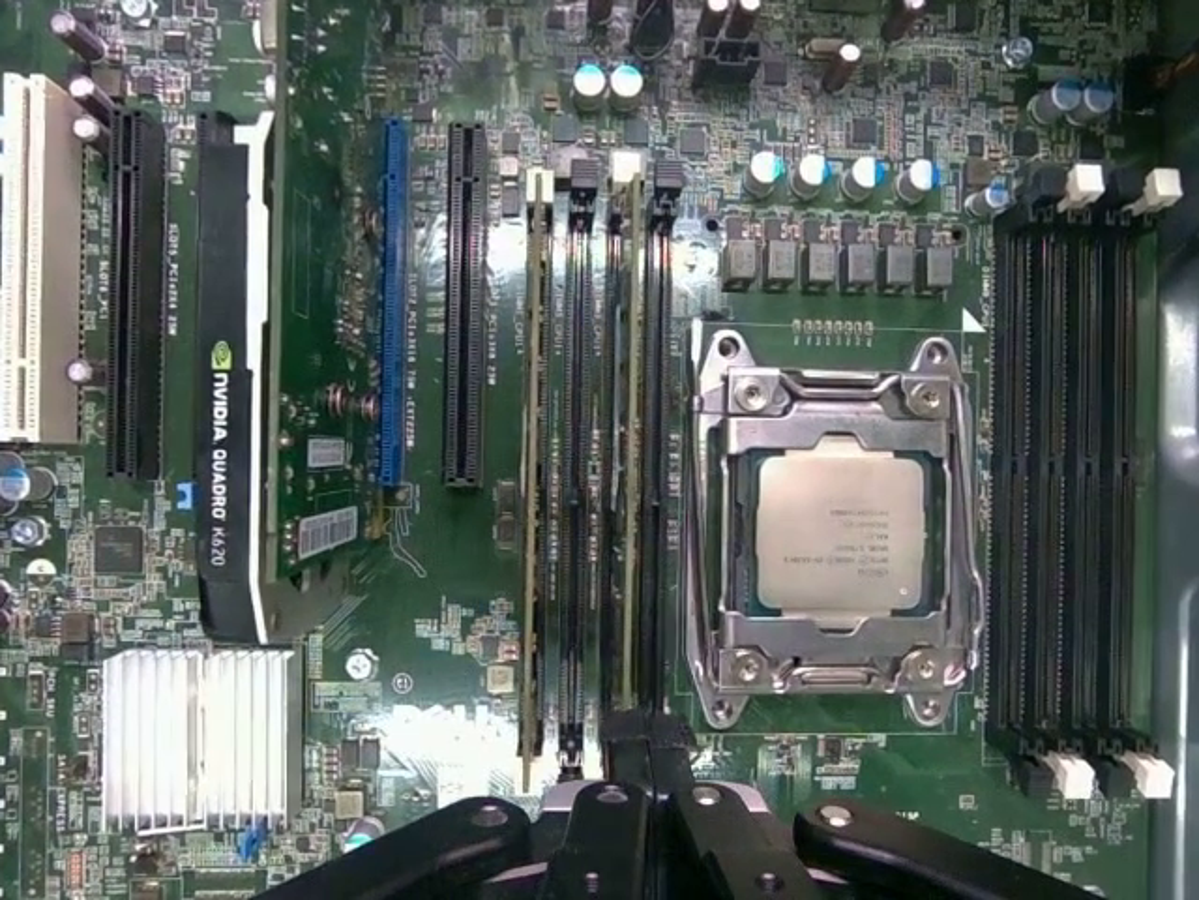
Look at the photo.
Does the processor socket at 838,535 measure wider than 2 cm across? -> Yes.
What is the depth value of the processor socket at 838,535? Give it in cm. -> 18.8
How far off is the graphics card at 233,375 from whoever took this picture? Give it in cm. -> 12.0
Estimate the distance that separates the processor socket at 838,535 and the graphics card at 233,375. Give it in cm. -> 14.2
